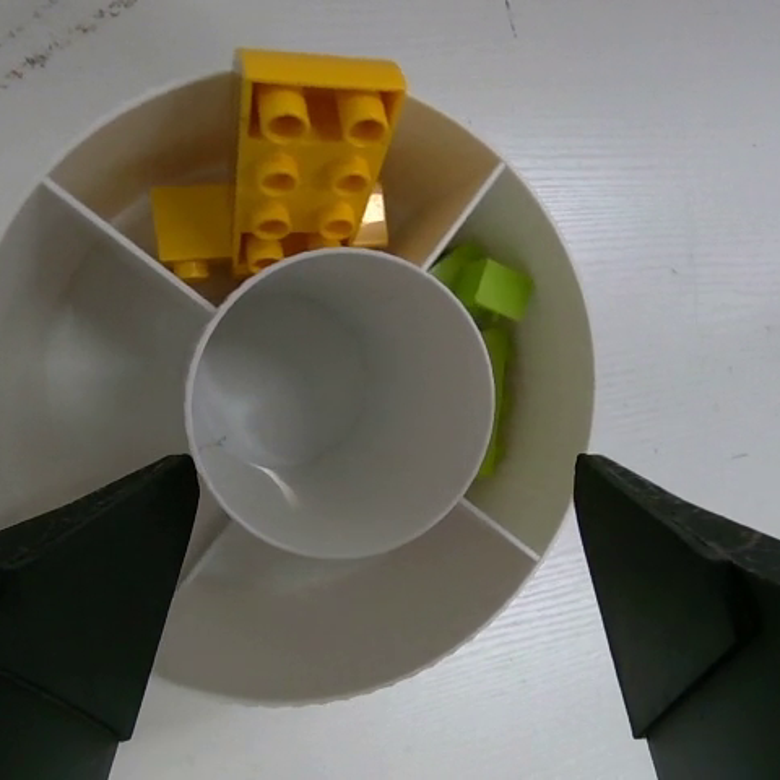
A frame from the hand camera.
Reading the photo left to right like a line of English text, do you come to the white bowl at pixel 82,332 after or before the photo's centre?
before
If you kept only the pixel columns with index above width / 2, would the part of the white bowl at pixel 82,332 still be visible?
no
